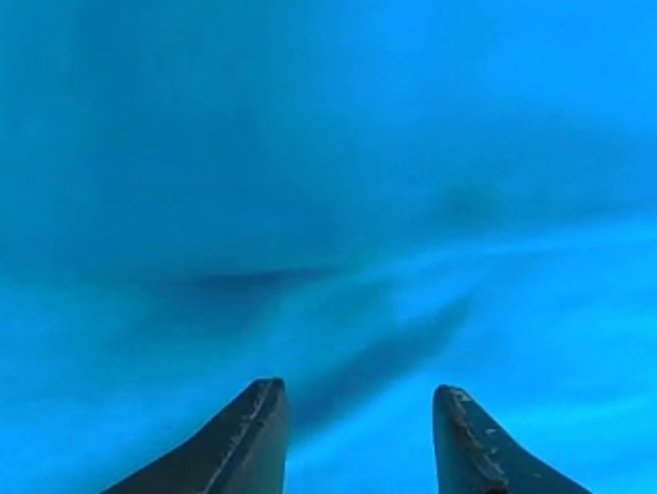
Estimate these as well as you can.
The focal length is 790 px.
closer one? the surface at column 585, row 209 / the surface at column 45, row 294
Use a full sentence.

Between the surface at column 585, row 209 and the surface at column 45, row 294, the one more in the foreground is the surface at column 45, row 294.

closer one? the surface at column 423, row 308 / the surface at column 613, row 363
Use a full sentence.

Between the surface at column 423, row 308 and the surface at column 613, row 363, the one more in the foreground is the surface at column 423, row 308.

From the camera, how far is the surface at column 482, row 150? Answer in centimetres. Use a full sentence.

The surface at column 482, row 150 lies at roughly 15.1 centimeters from the camera.

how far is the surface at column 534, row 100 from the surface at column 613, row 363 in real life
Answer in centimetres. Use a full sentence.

The straight-line distance between the surface at column 613, row 363 and the surface at column 534, row 100 is 7.1 centimeters.

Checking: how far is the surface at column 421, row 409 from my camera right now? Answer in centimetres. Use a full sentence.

The surface at column 421, row 409 is at a depth of 16.9 centimeters.

